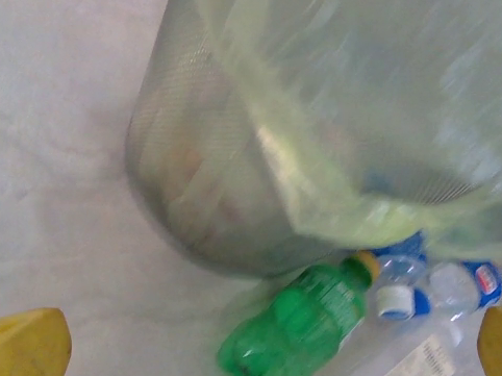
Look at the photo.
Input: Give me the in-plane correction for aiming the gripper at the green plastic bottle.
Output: 1.4 centimetres right / 14.7 centimetres down
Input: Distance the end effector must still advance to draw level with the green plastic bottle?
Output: 12.4 centimetres
